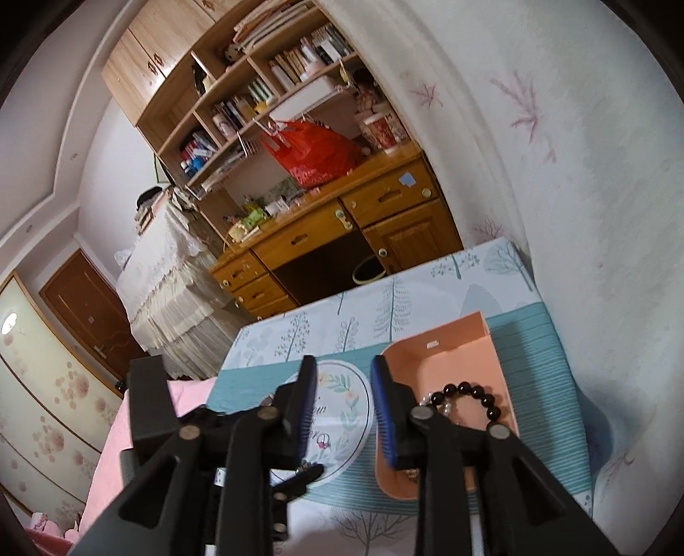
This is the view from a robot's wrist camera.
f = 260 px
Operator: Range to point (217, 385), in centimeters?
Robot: 54.5 cm
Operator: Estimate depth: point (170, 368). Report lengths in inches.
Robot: 78.5 in
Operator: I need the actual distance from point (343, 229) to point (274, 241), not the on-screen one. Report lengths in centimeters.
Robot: 31.9 cm
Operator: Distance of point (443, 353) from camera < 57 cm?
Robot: yep
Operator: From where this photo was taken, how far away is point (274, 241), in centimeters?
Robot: 110.4 cm
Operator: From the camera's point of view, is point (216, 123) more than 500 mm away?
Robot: yep
